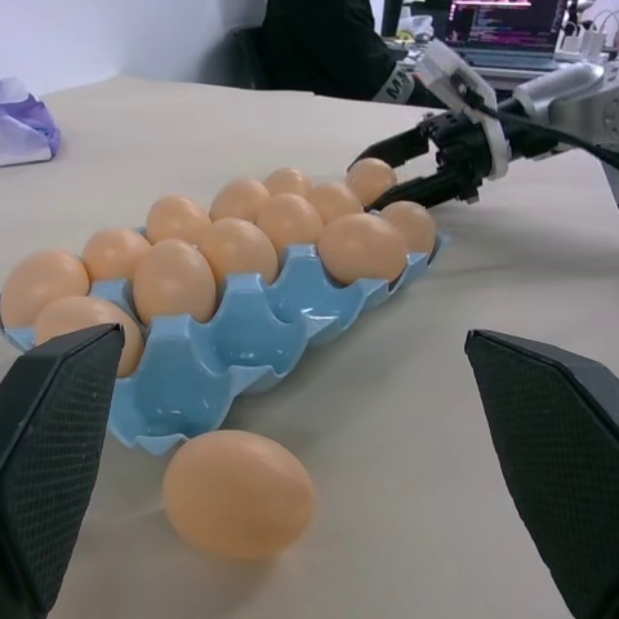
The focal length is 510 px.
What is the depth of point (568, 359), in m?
0.077
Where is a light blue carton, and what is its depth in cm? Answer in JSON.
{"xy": [196, 366], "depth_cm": 19.9}
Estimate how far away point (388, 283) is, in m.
0.256
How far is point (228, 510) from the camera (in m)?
0.145
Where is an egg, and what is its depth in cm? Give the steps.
Position in the image: (239, 495)
Endpoints: (163, 495), (315, 495)
Span in the image = 315 - 163 = 152 px
Real span ≈ 4.6 cm
Distance from the camera = focal length × real span / span in the image = 510 × 4.6 / 152 = 15.4 cm
